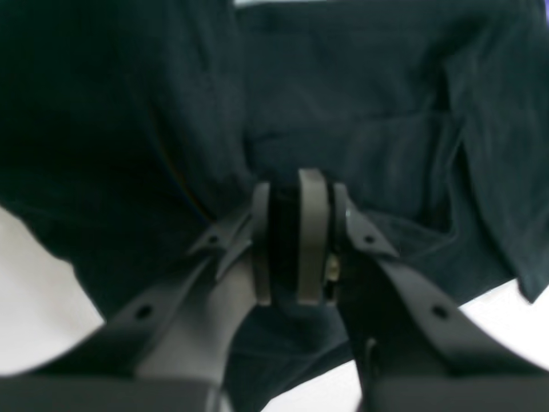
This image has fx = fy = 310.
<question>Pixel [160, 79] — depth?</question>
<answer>Around 13 cm.</answer>
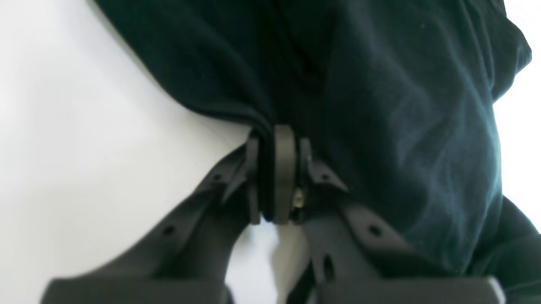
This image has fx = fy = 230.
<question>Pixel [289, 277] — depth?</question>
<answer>Around 12 cm.</answer>
